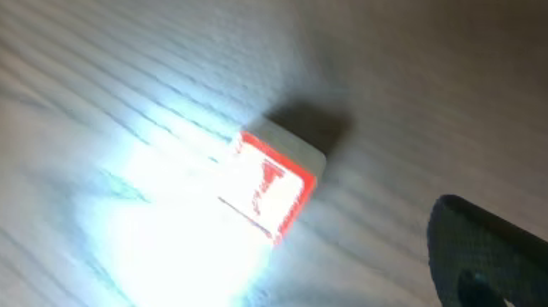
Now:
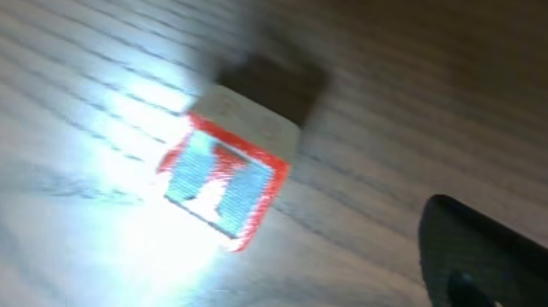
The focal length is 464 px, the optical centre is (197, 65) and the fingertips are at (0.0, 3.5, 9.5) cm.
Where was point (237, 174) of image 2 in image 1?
[275, 183]
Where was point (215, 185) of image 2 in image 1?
[258, 191]
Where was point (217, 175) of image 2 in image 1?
[259, 183]
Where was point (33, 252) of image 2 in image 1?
[99, 245]
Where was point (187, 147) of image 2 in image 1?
[236, 160]
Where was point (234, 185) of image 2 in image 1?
[272, 192]
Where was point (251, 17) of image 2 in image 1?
[294, 69]
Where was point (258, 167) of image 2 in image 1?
[291, 178]
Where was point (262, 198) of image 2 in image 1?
[294, 203]
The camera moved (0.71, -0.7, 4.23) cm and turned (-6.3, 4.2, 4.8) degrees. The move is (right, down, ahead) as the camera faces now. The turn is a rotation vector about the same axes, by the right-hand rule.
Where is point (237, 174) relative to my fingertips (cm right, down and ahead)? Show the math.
In image 1: (275, 183)
Lens distortion: small
Corrected for the turn = (275, 183) rotated by (6.3, -4.2, -4.8) degrees = (246, 124)
Parallax in y = 124 − 174 = -50 px
Pixels from centre = 124 − 65 = 59 px
Depth = (focal length × move down − pixels from centre × move ahead) ÷ parallax = (464 × (-0.7) − 59 × 4.23) ÷ (-50) = (-324.8 − 249.57) ÷ (-50) = -574.37 ÷ (-50) = 11.5 cm
Right of the camera = (x − centre x) × depth ÷ focal length = (237 − 197) × 11.5 ÷ 464 = 1.0 cm
Down from the camera = (y − centre y) × depth ÷ focal length = (174 − 65) × 11.5 ÷ 464 = 2.7 cm
Offset = (right, down, depth) − fingertips = (1.0, 2.7, 11.5) − (0.0, 3.5, 9.5) = (1.0, -0.8, 2.0) cm
Between the fingers? no
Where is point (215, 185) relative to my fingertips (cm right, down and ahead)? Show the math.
In image 1: (258, 191)
Lens distortion: small
Corrected for the turn = (258, 191) rotated by (6.3, -4.2, -4.8) degrees = (231, 133)
Parallax in y = 133 − 185 = -52 px
Pixels from centre = 133 − 65 = 68 px
Depth = (focal length × move down − pixels from centre × move ahead) ÷ parallax = (464 × (-0.7) − 68 × 4.23) ÷ (-52) = (-324.8 − 287.64) ÷ (-52) = -612.44 ÷ (-52) = 11.8 cm
Right of the camera = (x − centre x) × depth ÷ focal length = (215 − 197) × 11.8 ÷ 464 = 0.5 cm
Down from the camera = (y − centre y) × depth ÷ focal length = (185 − 65) × 11.8 ÷ 464 = 3.1 cm
Offset = (right, down, depth) − fingertips = (0.5, 3.1, 11.8) − (0.0, 3.5, 9.5) = (0.5, -0.4, 2.3) cm
Between the fingers? no
